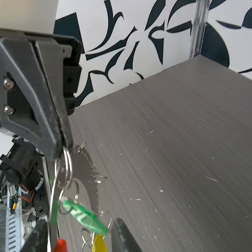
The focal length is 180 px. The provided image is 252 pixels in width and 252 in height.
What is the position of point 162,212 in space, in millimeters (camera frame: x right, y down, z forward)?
(73, 177, 435)

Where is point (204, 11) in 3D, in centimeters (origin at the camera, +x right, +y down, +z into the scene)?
(28.3, -40.8, 78.4)

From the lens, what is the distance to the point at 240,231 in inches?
16.23

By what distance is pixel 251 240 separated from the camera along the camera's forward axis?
0.40 metres

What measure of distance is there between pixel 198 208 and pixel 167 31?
2.042ft

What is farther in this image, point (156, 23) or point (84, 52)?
point (156, 23)

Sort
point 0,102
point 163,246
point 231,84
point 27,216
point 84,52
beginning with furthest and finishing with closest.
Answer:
point 231,84
point 84,52
point 27,216
point 163,246
point 0,102

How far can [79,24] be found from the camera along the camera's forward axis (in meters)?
0.60

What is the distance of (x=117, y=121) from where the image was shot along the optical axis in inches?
25.03

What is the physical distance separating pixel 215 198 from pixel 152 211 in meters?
0.14

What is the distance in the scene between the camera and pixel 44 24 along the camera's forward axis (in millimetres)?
133

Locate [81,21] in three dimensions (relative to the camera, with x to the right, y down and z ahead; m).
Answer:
(-0.151, -0.331, 0.599)

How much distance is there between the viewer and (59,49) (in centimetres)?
12.4

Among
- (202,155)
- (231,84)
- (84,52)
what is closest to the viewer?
(202,155)

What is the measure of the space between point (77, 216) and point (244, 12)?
0.80 m

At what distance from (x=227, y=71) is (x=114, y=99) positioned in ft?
1.34

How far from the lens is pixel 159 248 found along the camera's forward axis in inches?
15.39

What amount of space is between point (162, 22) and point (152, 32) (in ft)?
0.16

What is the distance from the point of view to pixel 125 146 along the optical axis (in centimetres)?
56.1

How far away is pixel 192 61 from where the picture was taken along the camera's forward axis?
0.83 metres

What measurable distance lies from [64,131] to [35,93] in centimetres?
2.7

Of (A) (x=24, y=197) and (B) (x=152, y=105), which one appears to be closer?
(A) (x=24, y=197)

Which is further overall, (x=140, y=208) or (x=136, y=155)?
(x=136, y=155)
